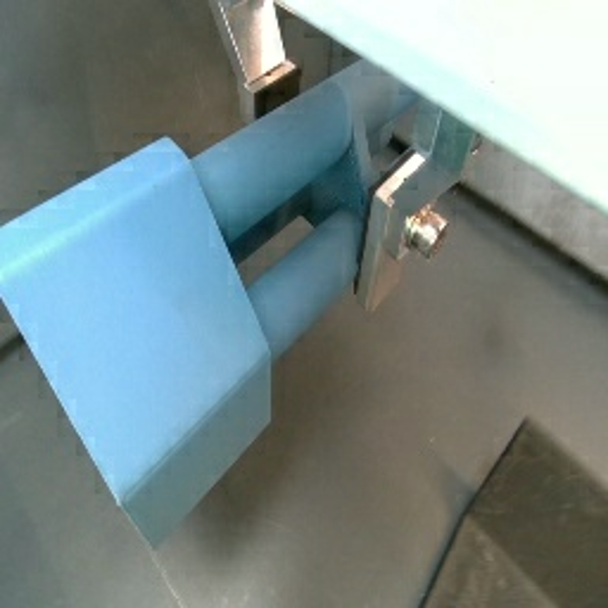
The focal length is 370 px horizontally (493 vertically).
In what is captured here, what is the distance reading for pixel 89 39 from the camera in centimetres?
20.7

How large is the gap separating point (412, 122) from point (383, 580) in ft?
0.744

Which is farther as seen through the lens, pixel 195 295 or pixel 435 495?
pixel 435 495

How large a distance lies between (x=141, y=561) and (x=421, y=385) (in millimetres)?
146

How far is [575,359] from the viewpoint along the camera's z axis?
206mm

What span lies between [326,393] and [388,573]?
6.7 cm

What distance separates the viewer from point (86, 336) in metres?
0.080

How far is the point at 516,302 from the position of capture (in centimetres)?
22.3

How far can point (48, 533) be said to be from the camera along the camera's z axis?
0.523 ft

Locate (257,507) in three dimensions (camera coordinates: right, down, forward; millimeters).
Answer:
(-18, 68, 166)

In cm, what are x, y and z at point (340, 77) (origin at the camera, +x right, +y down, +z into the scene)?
(1.6, -6.2, 13.4)

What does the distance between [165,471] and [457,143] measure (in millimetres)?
105

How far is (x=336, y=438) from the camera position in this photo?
0.182 metres

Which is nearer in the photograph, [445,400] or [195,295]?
[195,295]

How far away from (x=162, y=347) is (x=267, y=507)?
0.331 feet

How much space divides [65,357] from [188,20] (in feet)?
0.714

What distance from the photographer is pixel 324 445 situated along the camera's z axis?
0.180 m

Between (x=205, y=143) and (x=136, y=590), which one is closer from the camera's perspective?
(x=136, y=590)

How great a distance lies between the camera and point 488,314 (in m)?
0.218

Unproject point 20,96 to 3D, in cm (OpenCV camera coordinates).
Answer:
(-14.3, -8.2, 19.1)

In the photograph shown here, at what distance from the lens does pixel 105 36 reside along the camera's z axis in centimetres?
21.1

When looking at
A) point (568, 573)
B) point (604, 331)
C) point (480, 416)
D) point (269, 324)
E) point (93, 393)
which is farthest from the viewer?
point (604, 331)

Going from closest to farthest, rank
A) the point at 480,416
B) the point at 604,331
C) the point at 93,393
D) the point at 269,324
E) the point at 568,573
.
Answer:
the point at 93,393 → the point at 269,324 → the point at 568,573 → the point at 480,416 → the point at 604,331
